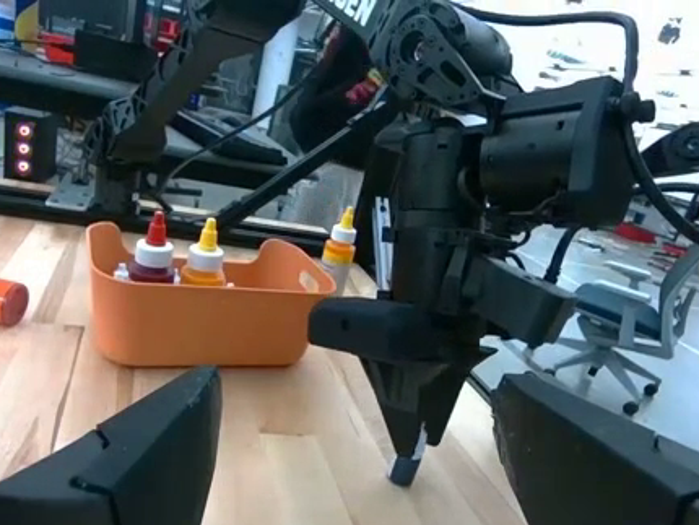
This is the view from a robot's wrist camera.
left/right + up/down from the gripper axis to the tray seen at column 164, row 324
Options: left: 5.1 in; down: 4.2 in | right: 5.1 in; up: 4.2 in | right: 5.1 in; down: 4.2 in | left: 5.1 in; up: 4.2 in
left: 5.1 in; down: 4.2 in
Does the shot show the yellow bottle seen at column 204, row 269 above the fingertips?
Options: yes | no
yes
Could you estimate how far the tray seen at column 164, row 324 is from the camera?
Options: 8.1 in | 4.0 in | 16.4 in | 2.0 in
16.4 in
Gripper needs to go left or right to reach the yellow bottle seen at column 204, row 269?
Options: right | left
left
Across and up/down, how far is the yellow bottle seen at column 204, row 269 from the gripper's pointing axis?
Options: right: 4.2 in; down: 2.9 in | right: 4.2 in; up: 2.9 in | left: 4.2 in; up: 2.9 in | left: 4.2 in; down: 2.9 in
left: 4.2 in; down: 2.9 in
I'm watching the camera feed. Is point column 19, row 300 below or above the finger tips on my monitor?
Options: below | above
above
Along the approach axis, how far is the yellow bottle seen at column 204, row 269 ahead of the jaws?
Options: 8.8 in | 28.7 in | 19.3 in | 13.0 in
13.0 in
